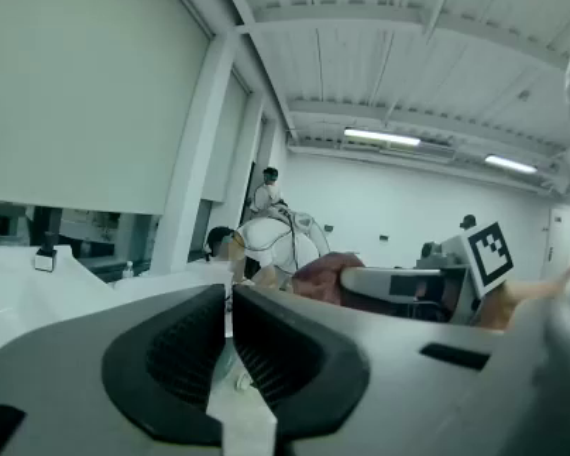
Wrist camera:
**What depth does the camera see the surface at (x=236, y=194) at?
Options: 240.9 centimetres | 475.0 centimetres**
240.9 centimetres

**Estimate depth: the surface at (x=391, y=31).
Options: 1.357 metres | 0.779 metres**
1.357 metres

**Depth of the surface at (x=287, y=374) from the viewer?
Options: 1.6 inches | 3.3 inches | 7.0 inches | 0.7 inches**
3.3 inches

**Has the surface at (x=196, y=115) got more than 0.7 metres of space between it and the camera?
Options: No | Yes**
Yes

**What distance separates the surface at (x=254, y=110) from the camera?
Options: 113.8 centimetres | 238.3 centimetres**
238.3 centimetres

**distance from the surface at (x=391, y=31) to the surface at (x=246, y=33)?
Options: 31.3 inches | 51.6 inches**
51.6 inches

